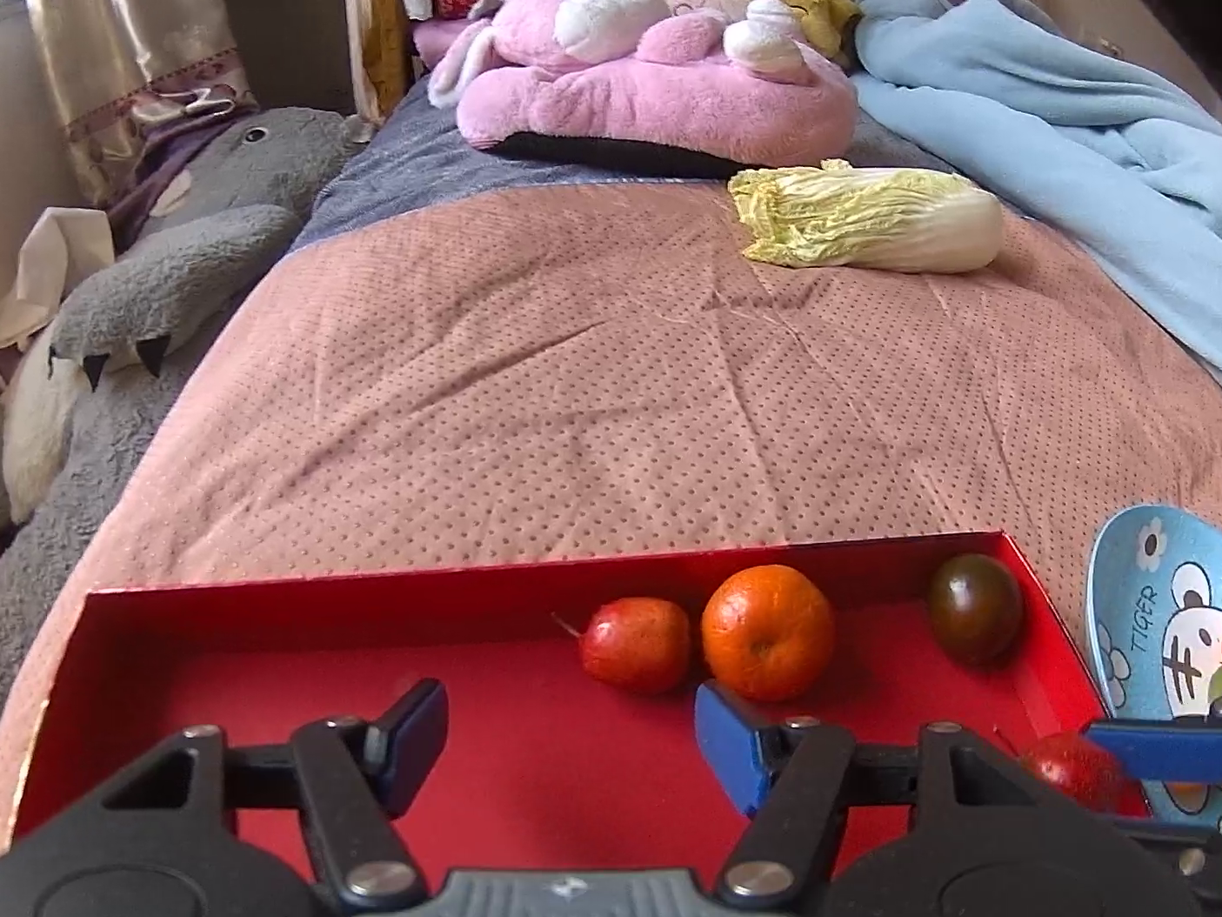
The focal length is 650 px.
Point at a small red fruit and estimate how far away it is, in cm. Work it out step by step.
Position in the image: (638, 644)
Edges: (578, 646), (694, 646)
Size in pixels = 694 - 578 = 116 px
Real size ≈ 3.4 cm
Distance = focal length · real size / size in pixels = 650 · 3.4 / 116 = 19.1 cm
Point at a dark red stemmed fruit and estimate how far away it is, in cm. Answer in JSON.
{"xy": [1076, 766], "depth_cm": 12.4}
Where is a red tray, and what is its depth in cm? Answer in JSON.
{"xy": [319, 601], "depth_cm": 19.0}
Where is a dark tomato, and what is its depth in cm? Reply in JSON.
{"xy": [976, 608], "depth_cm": 18.5}
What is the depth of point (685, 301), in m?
0.347
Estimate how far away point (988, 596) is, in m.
0.185
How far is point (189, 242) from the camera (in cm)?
62.8
